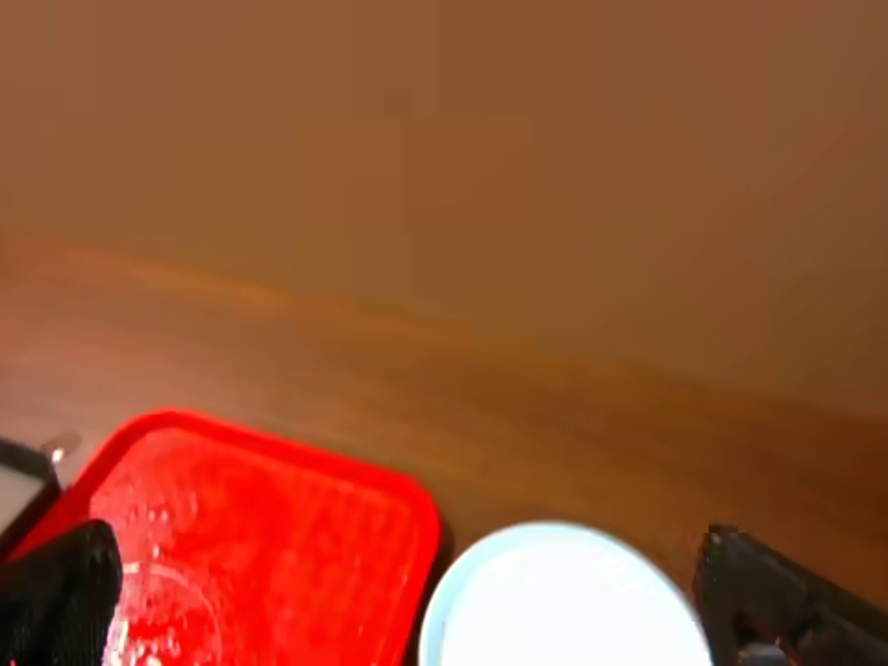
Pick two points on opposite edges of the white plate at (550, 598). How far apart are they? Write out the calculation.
Real span ≈ 16.7 cm
Edges: (435, 593), (679, 593)
Span in pixels = 679 - 435 = 244 px
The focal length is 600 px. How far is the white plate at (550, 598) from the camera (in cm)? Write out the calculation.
Distance = focal length * real span / span in pixels = 600 * 16.7 / 244 = 41.1 cm
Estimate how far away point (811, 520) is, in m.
0.482
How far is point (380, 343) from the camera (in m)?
0.632
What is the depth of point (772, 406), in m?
0.569
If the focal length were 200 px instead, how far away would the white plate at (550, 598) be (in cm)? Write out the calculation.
Distance = focal length * real span / span in pixels = 200 * 16.7 / 244 = 13.7 cm
